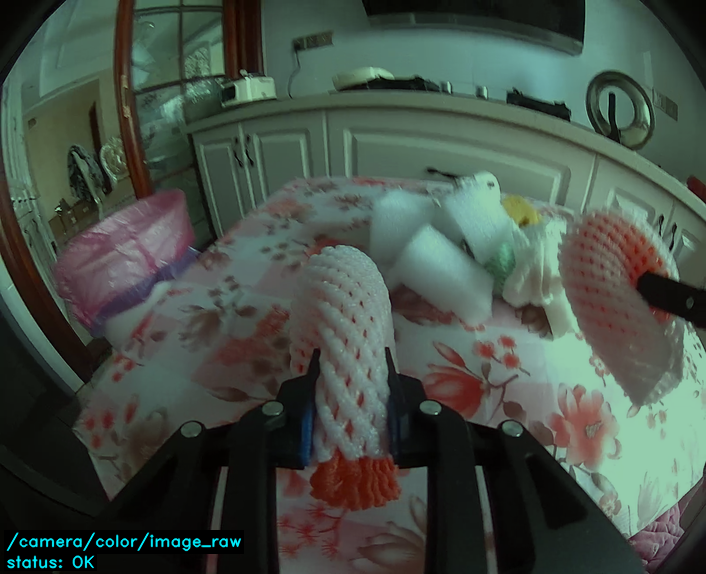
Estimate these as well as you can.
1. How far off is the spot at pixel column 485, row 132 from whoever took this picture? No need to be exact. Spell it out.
Fifty centimetres.
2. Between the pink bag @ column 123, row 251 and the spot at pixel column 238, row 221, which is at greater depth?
The spot at pixel column 238, row 221.
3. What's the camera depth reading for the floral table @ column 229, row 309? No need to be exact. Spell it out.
Twenty-five centimetres.
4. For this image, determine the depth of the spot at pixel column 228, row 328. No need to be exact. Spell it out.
Twenty-three centimetres.
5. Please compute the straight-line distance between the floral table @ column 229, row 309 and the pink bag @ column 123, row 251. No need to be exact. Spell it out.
Fifteen centimetres.
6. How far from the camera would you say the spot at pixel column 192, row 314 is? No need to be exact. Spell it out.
Twenty-four centimetres.
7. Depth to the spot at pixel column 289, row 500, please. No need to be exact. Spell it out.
Twelve centimetres.
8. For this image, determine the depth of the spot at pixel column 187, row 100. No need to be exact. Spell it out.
Ninety-seven centimetres.
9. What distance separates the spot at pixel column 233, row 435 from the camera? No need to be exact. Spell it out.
Six centimetres.
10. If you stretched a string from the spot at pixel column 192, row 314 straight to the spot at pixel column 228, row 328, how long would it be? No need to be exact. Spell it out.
Five centimetres.
